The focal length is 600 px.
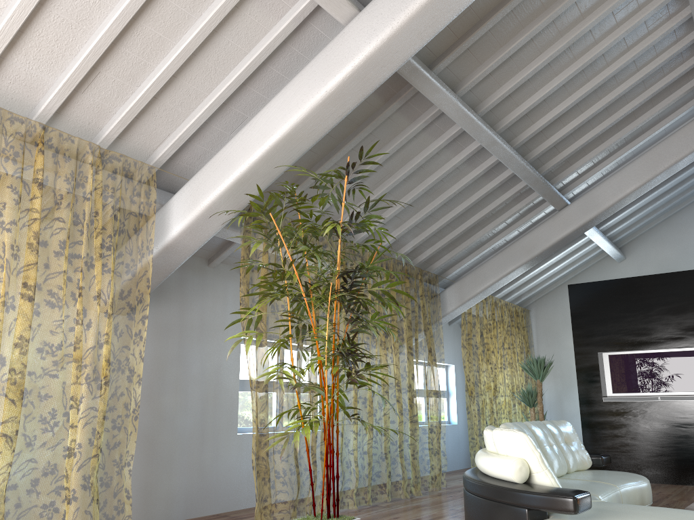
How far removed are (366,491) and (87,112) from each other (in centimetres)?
717

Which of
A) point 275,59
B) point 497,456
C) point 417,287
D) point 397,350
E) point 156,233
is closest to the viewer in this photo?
point 497,456

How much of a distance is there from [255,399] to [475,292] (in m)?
5.33

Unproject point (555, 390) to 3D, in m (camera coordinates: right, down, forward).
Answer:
(3.44, 2.16, 9.93)

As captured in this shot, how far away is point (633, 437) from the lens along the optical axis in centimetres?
764

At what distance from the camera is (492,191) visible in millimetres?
6705

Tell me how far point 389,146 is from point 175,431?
3071 millimetres

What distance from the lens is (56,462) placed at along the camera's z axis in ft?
27.3

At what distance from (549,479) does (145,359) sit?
3.33 m

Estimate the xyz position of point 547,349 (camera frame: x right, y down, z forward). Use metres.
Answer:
(3.39, 1.50, 10.13)

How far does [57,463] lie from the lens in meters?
8.31

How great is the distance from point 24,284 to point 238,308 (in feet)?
35.9

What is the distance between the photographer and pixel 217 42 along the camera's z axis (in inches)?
149

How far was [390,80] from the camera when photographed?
4641 millimetres

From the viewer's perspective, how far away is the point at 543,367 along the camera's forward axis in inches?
281

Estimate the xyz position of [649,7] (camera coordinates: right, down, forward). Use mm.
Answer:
(2535, -2115, 5034)

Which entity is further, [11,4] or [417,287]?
[417,287]

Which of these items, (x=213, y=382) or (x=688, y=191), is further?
(x=688, y=191)

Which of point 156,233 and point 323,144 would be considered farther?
point 323,144

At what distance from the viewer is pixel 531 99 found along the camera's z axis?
5495mm

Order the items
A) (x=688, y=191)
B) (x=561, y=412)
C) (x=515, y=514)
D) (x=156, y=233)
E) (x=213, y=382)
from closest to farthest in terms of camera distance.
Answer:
(x=515, y=514) → (x=156, y=233) → (x=213, y=382) → (x=688, y=191) → (x=561, y=412)

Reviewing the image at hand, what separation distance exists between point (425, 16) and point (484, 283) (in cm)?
456

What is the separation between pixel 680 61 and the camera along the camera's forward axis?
19.5 feet
